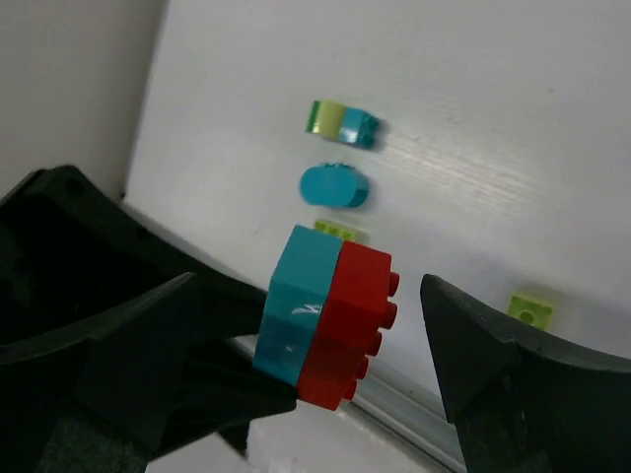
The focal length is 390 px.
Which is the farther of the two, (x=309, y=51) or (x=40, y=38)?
(x=40, y=38)

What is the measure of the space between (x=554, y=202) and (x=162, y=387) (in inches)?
12.06

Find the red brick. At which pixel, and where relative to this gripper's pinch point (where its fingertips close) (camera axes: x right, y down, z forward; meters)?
(355, 315), offset (0.017, 0.009, -0.015)

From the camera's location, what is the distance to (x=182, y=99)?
51.8cm

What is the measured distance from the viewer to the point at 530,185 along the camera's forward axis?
0.312 m

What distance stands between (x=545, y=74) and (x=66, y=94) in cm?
57.8

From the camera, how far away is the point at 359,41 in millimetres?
386

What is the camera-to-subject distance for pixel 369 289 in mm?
138

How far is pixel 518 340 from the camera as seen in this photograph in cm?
8.4

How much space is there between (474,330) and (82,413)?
0.090 metres

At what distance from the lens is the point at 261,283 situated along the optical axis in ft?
1.503

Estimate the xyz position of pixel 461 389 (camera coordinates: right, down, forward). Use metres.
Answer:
(0.038, 0.043, 0.106)

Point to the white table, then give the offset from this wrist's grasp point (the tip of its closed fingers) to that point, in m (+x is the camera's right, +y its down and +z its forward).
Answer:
(513, 128), offset (0.162, -0.106, 0.169)

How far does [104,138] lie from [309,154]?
366 mm

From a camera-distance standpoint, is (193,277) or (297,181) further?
(297,181)

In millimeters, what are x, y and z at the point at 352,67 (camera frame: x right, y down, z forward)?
(29, -168, 390)

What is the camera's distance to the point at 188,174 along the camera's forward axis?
515mm

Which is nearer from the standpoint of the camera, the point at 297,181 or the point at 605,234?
the point at 605,234

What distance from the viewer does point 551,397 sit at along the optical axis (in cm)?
6.4
